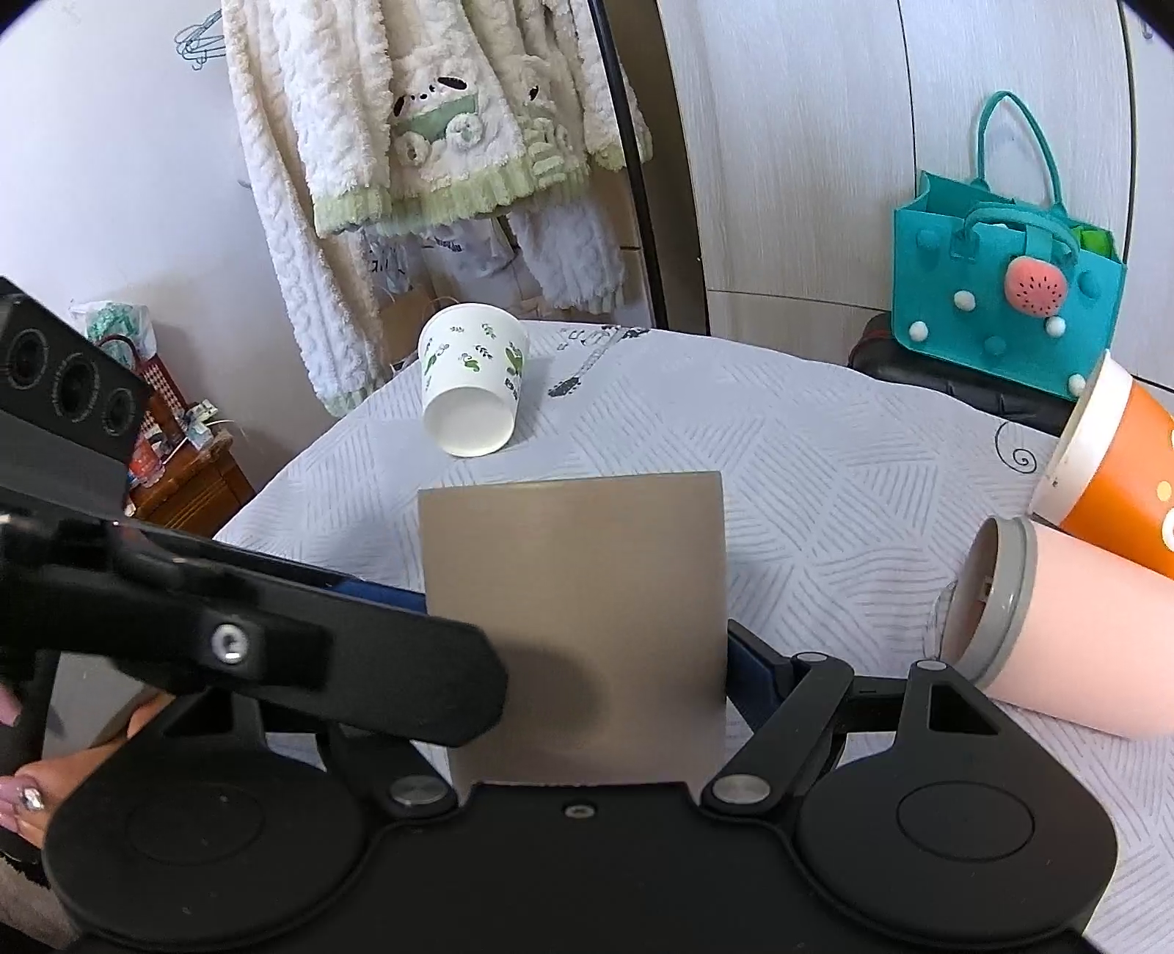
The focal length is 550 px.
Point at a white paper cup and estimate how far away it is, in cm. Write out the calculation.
Location: (475, 349)
Endpoints: (423, 380), (521, 380)
Size in pixels = 521 - 423 = 98 px
True size ≈ 5.7 cm
Distance = focal length * true size / size in pixels = 550 * 5.7 / 98 = 32.0 cm
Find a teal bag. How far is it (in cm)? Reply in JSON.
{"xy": [1009, 289], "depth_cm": 41.1}
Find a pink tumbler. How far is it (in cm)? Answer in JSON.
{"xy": [1037, 594], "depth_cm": 11.8}
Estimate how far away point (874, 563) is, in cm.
20.7
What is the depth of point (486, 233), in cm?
111.2
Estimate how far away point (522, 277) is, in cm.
124.9
